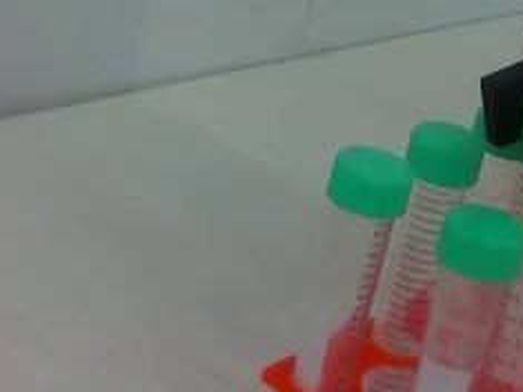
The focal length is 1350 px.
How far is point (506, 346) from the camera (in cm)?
37.1
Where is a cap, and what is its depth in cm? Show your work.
Location: (484, 246)
Opposite edges: (476, 280), (492, 208)
Span in the image = √((492 - 476)² + (280 - 208)²) = 74 px
Real span ≈ 1.8 cm
Depth = focal length × real span / span in the image = 1350 × 1.8 / 74 = 32.8 cm
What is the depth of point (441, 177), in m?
0.368
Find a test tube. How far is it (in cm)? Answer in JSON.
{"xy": [370, 185], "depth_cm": 33.9}
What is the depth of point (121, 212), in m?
0.550
